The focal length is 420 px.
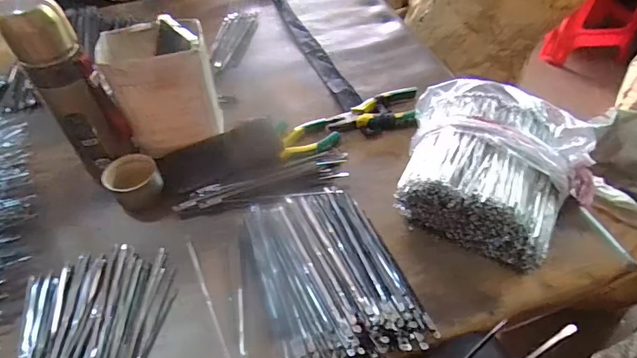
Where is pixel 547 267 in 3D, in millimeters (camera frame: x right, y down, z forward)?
(257, 100, 473)

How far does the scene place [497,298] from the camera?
448mm

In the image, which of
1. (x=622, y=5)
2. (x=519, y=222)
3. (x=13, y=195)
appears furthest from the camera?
(x=622, y=5)

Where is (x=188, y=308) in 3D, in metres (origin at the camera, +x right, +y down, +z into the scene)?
(-0.141, 0.140, 0.455)

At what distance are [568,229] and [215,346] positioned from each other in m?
0.420

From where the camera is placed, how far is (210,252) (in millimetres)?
496

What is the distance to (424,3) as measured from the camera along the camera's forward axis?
1153 mm

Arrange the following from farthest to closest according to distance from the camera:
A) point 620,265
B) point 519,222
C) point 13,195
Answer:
point 13,195 → point 620,265 → point 519,222

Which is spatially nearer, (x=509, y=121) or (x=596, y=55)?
(x=509, y=121)

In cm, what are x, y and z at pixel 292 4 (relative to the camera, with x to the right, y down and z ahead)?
(-5.5, -36.2, 87.3)

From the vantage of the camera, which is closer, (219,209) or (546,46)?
(219,209)

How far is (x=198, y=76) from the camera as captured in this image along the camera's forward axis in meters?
0.522

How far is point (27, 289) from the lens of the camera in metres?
0.467

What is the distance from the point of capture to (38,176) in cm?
59.8

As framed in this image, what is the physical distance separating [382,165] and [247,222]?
196mm

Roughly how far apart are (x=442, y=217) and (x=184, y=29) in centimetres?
38.8

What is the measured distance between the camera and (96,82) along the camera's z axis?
1.577 feet

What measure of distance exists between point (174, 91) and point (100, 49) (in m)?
0.105

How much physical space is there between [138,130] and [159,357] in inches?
11.16

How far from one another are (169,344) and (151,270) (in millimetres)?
90

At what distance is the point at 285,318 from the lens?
42.9 cm

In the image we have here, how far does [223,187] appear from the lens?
21.71 inches
